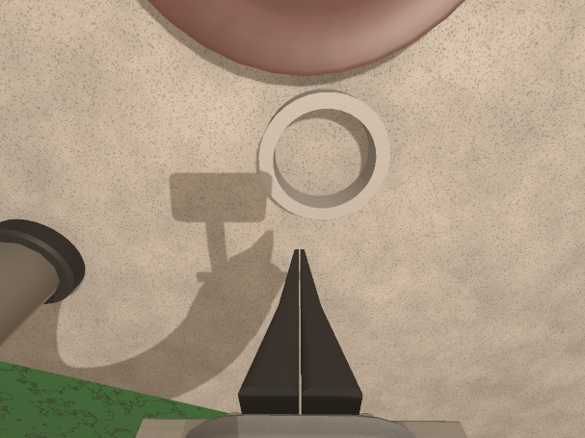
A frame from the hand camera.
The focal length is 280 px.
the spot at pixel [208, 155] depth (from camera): 23.2 cm
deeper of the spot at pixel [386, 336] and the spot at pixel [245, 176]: the spot at pixel [386, 336]
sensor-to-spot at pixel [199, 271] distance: 29.2 cm
